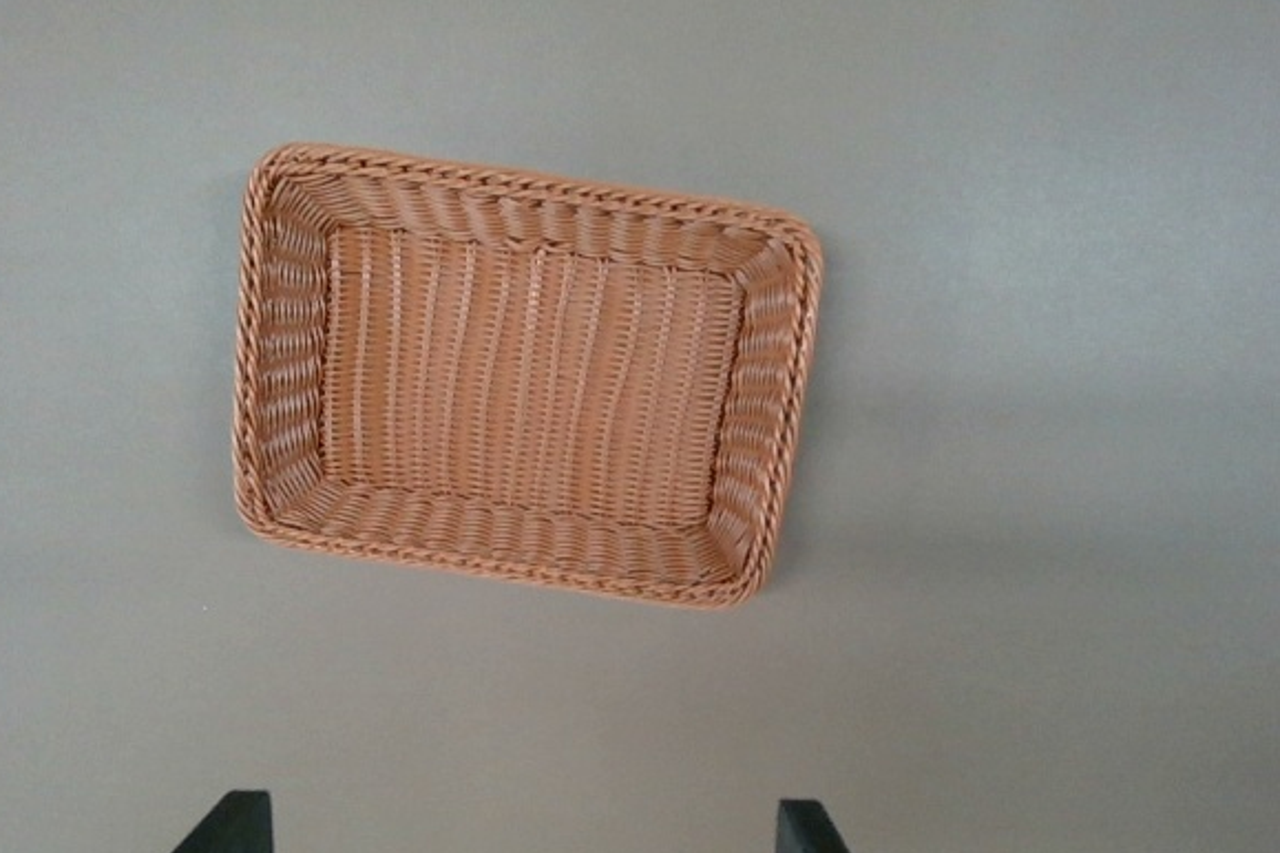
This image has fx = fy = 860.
**Question:** In this image, is the basket near (511, 374) narrower than 48 cm? (yes/no)
**Answer:** Yes

**Question:** Give me the longest visible dimension of the basket near (511, 374). Measure in cm.
**Answer:** 34.4

**Question:** the depth at the basket near (511, 374) (cm)?
**Answer:** 57.8

